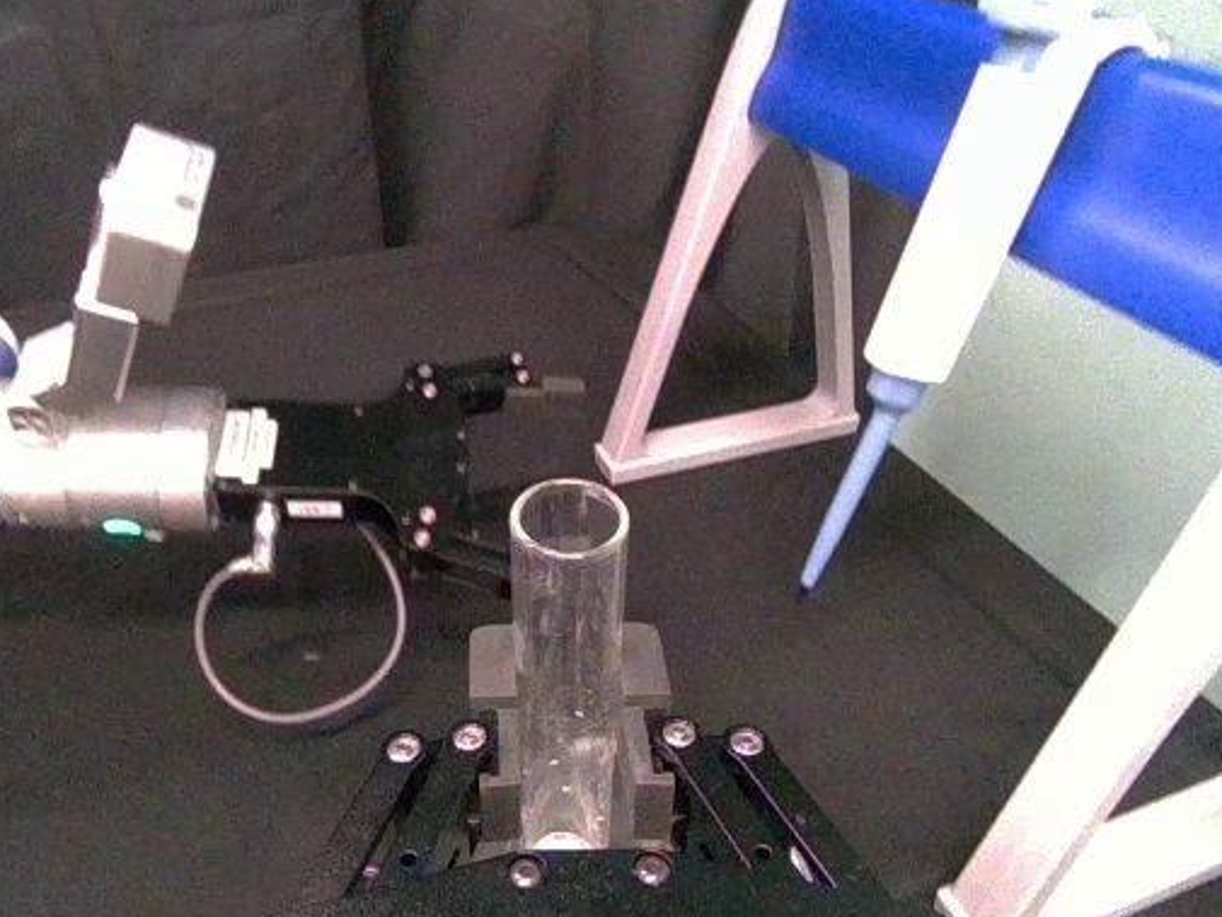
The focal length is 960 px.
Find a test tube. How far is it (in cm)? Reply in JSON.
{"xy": [567, 521], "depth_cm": 14.1}
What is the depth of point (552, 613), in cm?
13.5
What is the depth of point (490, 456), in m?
0.567
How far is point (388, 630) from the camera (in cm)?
44.6
